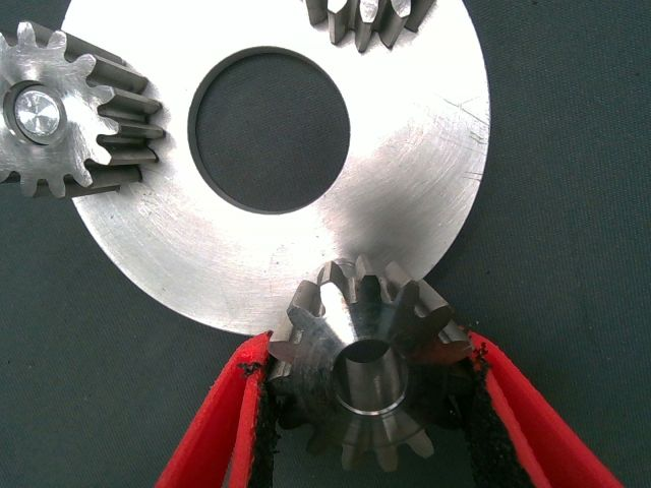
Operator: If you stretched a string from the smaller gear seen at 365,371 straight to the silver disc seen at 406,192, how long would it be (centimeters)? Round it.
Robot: About 6 centimeters.
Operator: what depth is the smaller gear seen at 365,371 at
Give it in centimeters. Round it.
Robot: About 8 centimeters.
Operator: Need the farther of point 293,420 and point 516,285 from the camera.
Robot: Point 516,285.
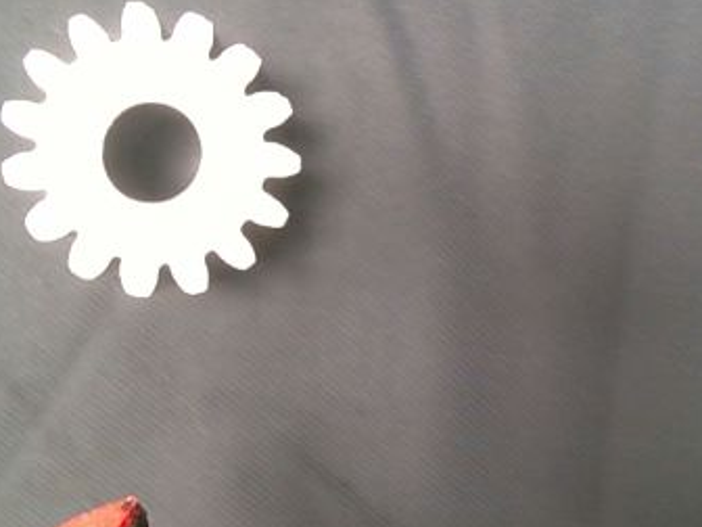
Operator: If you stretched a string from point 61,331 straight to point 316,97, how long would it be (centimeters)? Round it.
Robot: About 6 centimeters.
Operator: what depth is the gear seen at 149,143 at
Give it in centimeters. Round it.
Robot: About 15 centimeters.
